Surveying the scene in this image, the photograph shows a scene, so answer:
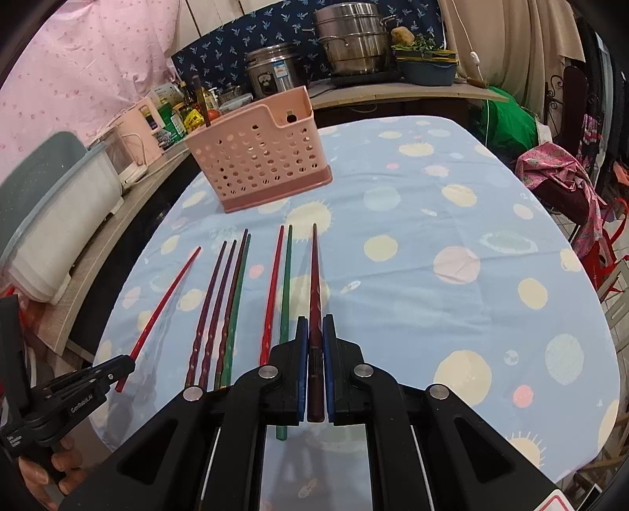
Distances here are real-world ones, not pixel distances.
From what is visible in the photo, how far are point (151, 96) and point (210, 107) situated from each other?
1.171ft

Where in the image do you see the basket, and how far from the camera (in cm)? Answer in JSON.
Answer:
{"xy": [260, 165], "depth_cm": 32.2}

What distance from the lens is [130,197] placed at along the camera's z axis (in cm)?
48.5

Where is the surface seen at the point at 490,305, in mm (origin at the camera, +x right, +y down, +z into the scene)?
(149, 35, 168)

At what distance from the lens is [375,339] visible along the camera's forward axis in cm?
18.6

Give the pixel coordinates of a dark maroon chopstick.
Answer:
(315,283)

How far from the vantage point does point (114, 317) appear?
0.298m

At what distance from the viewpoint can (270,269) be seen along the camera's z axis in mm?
268

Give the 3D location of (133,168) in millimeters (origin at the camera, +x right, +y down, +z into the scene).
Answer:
(-590, -310, 579)

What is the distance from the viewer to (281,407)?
63 mm

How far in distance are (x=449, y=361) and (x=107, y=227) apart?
25.61 inches

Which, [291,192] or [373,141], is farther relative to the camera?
[373,141]

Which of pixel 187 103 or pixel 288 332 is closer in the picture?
pixel 288 332

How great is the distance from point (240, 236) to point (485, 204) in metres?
0.324

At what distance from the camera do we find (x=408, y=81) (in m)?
0.667

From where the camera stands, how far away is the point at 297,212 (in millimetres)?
318

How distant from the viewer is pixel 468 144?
1.125ft

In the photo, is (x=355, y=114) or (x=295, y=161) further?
(x=355, y=114)

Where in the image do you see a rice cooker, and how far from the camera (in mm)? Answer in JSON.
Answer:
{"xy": [275, 71], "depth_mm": 753}

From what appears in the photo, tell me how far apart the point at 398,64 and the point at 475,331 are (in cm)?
95.0
